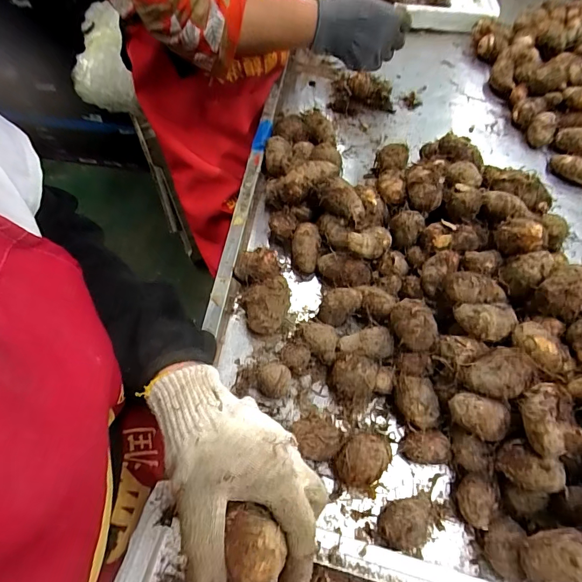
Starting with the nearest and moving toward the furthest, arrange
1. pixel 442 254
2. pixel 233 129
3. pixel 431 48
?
1. pixel 442 254
2. pixel 233 129
3. pixel 431 48

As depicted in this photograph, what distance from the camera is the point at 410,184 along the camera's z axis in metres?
0.54

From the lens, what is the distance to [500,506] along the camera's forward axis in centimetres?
39.4

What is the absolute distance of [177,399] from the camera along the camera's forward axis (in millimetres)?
266

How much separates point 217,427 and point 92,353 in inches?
3.51

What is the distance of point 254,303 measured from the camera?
47.1 cm

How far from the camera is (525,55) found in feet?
2.39

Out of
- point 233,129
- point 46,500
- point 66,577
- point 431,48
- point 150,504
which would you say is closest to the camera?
point 46,500

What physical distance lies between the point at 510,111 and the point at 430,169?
30.5 cm

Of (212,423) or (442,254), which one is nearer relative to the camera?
(212,423)

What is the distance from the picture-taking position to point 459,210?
20.58 inches

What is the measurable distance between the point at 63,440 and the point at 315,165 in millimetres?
458

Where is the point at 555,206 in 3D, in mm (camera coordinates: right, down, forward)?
(397, -126, 602)

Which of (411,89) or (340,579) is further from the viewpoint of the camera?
(411,89)

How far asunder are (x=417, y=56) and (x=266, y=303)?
0.69m

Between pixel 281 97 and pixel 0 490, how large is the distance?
0.74 metres

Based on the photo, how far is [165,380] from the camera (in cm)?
27.0

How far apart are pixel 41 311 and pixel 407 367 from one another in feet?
1.19

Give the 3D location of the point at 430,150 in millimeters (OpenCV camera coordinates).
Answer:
(217, -219, 626)

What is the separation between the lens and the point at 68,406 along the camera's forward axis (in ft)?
0.67

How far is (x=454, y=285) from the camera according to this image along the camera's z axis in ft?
1.49

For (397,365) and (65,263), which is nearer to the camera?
(65,263)

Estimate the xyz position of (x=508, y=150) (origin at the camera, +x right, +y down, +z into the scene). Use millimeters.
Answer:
(372, -240, 685)
